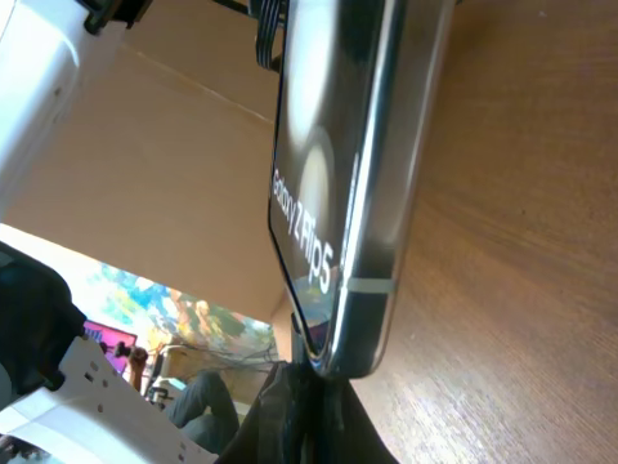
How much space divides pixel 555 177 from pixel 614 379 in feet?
0.581

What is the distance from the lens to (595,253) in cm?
30.0

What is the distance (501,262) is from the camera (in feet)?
1.247

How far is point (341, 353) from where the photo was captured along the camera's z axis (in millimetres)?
60

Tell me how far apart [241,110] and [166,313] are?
6.315 feet

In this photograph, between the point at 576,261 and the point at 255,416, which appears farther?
the point at 576,261

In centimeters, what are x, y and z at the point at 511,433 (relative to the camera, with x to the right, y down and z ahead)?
(15.0, 14.9, 30.5)

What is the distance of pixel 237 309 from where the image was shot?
36.42 inches

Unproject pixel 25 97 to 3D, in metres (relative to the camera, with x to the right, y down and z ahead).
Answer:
(-0.129, -0.061, 0.190)

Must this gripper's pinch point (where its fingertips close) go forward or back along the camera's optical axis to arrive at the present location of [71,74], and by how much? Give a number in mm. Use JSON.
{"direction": "forward", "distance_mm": 103}

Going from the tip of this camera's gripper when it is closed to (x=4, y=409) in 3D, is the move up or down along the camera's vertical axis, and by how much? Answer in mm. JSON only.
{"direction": "down", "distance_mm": 67}

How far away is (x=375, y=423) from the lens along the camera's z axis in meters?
0.455

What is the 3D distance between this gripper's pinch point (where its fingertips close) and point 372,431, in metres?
0.033

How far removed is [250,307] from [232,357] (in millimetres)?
1705

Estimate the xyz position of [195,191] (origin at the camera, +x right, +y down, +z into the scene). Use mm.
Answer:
(-225, -80, 830)

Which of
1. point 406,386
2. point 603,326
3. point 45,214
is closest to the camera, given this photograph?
point 603,326

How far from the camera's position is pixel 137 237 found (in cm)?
84.6

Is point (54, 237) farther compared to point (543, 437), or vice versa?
point (54, 237)

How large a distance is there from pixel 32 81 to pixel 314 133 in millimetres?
178

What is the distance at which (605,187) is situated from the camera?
31.3 cm

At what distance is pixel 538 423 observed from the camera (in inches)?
11.40

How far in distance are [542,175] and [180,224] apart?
670 millimetres

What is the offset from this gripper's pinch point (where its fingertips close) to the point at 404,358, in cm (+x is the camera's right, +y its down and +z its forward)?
(10.3, 10.4, 35.9)

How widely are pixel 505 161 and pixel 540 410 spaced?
245 mm

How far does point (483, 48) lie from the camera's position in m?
0.556

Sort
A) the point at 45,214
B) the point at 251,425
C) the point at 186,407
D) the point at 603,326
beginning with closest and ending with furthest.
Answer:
the point at 251,425 → the point at 603,326 → the point at 45,214 → the point at 186,407

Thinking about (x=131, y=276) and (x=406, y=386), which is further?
(x=131, y=276)
